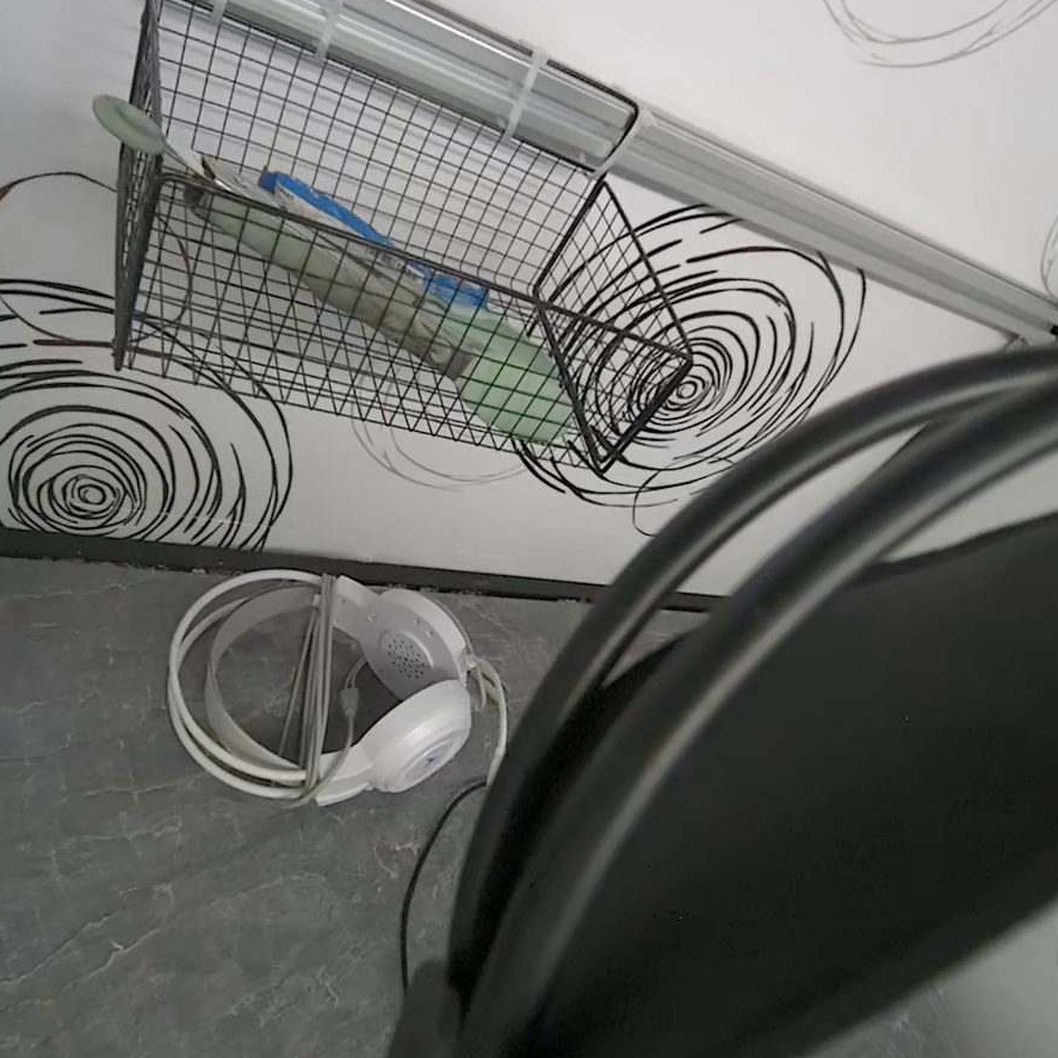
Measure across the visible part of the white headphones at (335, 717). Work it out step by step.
True size ~ 16.3 cm
Edge pixels: (326, 803), (350, 580)
Size in pixels = sqrt((350 - 326)**2 + (803 - 580)**2) = 224 px
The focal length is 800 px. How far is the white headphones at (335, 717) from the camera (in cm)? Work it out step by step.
Distance from the camera = focal length * true size / size in pixels = 800 * 16.3 / 224 = 58.2 cm
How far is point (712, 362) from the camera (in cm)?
69.7
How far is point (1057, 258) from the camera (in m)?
0.692
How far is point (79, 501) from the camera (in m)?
0.635
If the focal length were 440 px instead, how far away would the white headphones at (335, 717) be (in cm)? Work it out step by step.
Distance from the camera = focal length * true size / size in pixels = 440 * 16.3 / 224 = 32.0 cm
